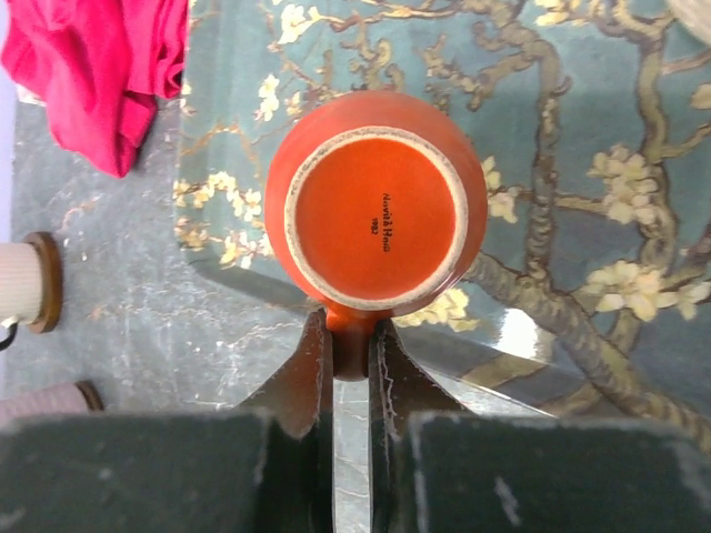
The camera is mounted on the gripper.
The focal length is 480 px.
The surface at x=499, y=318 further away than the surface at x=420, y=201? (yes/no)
yes
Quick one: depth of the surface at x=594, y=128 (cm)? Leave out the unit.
15.8
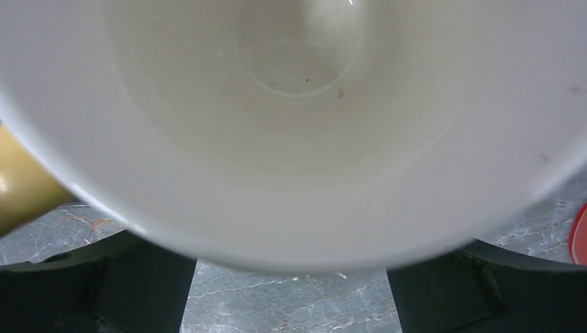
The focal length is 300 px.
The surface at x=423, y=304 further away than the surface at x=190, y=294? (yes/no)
no
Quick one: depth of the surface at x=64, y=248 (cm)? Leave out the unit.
16.3
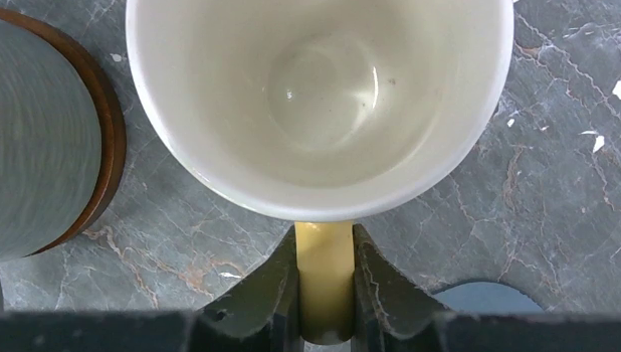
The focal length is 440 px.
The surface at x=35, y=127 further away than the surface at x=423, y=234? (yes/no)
no
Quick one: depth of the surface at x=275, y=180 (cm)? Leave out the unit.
11.1
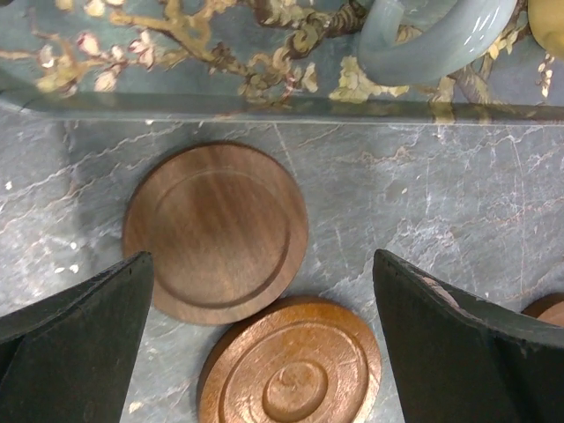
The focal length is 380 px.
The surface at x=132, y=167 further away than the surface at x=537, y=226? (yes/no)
no
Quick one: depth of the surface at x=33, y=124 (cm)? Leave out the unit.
14.7
